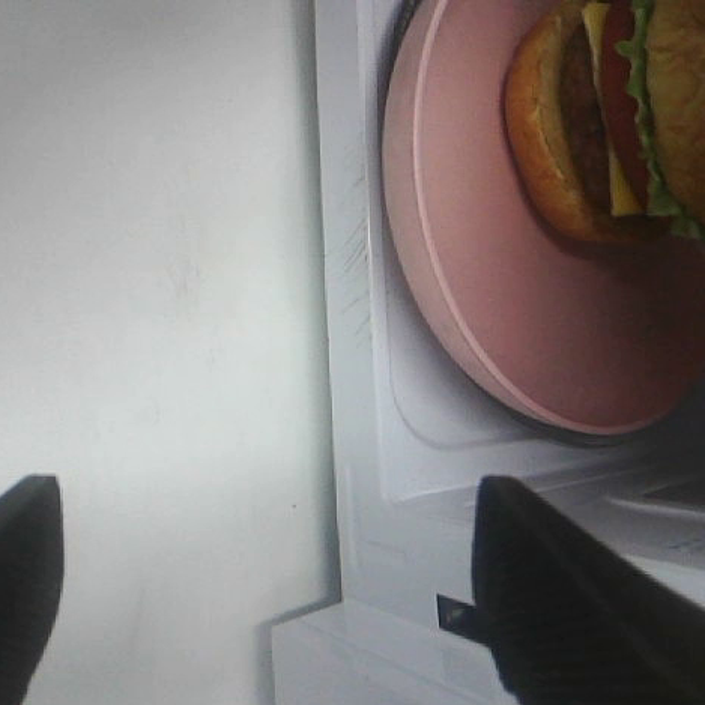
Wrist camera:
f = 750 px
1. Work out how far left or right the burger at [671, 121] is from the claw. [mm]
right 138
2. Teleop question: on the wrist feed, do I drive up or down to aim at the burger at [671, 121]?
up
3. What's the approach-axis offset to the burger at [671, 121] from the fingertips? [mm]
161
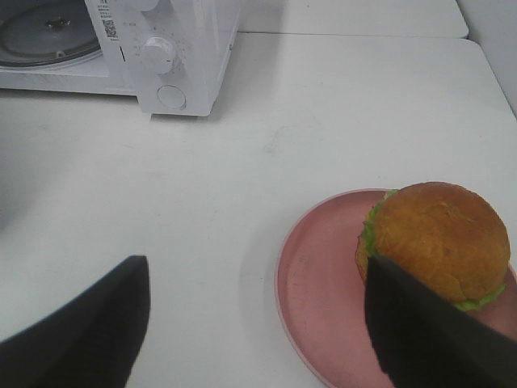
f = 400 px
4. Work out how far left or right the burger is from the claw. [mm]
right 138
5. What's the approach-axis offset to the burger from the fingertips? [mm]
161
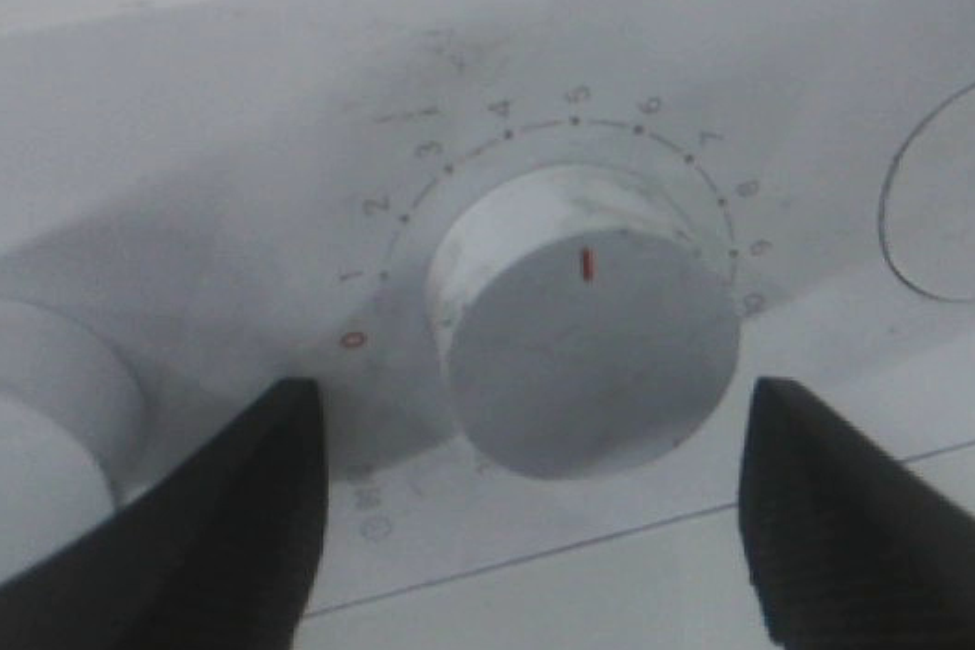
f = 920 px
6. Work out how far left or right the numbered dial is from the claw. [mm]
right 7
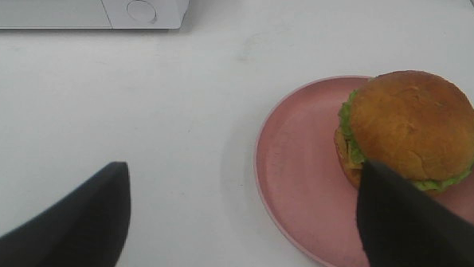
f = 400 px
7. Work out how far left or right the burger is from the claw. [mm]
right 132
